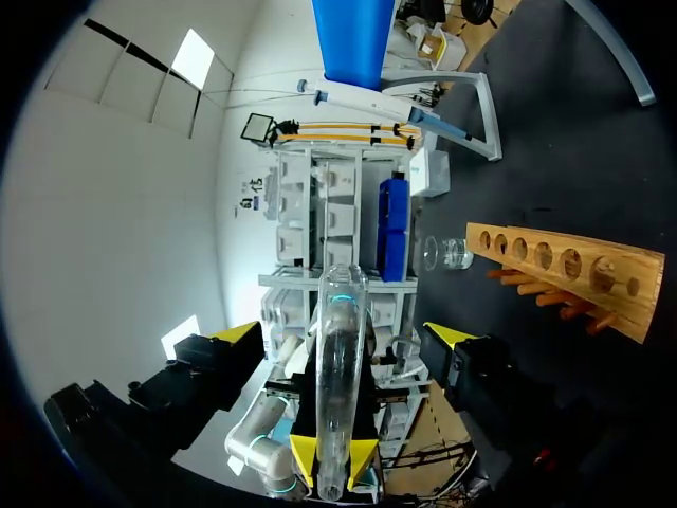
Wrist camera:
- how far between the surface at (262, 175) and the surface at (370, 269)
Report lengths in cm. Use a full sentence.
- The distance of the surface at (262, 175) from the surface at (370, 269) is about 158.6 cm.
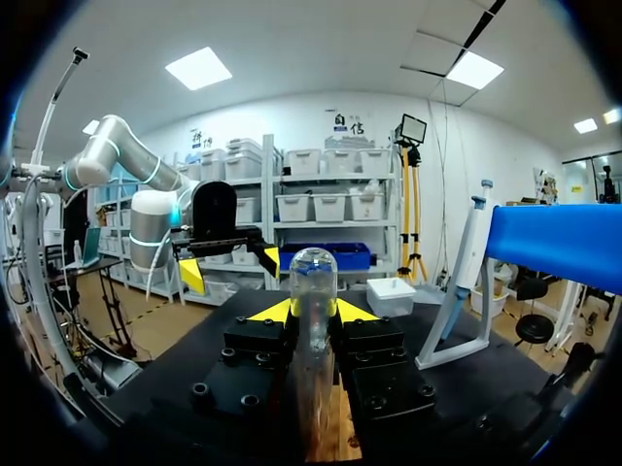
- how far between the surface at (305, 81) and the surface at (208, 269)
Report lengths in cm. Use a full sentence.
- The distance of the surface at (305, 81) from the surface at (208, 269) is about 262.3 cm.
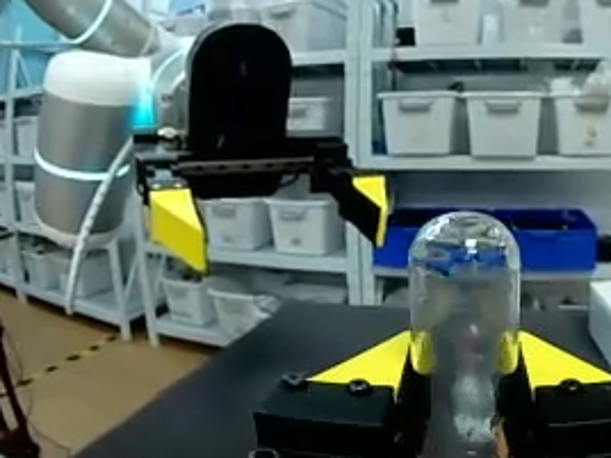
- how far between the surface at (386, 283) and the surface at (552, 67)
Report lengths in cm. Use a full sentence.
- The distance of the surface at (386, 283) from the surface at (552, 67) is about 123.1 cm.
